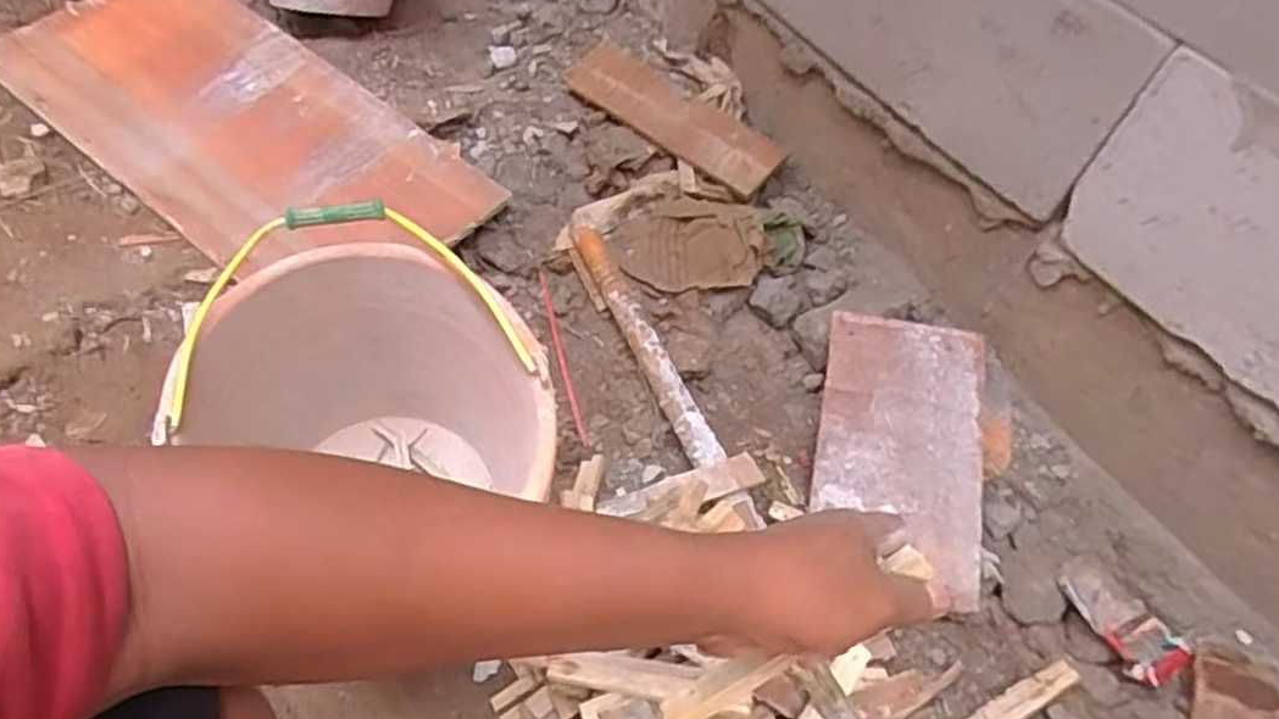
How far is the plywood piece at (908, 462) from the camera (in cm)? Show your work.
Edges: (963, 331), (953, 613)
Real span ≈ 29.4 cm
Span in the image = sqrt((963 - 953)^2 + (613 - 331)^2) = 282 px
Focal length ≈ 840 px
Distance from the camera = focal length * real span / span in the image = 840 * 29.4 / 282 = 87.6 cm
